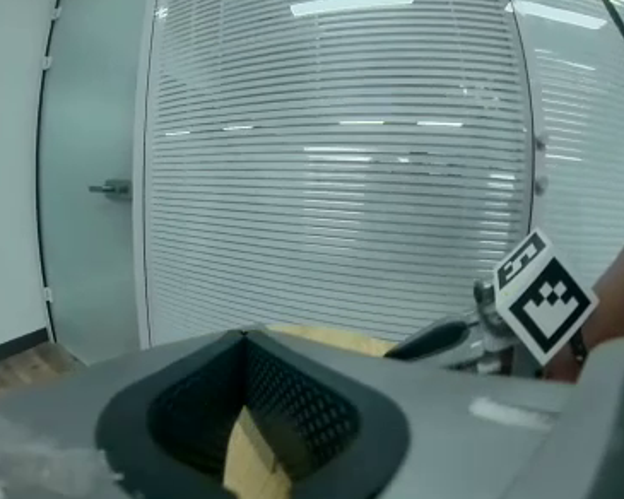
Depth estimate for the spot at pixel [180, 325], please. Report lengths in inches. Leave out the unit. 31.7
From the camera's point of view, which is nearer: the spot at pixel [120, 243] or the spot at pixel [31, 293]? spot at pixel [120, 243]
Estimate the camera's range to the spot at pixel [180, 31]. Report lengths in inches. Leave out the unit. 21.9
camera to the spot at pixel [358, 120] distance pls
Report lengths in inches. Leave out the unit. 22.9
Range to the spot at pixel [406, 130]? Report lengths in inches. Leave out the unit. 22.5
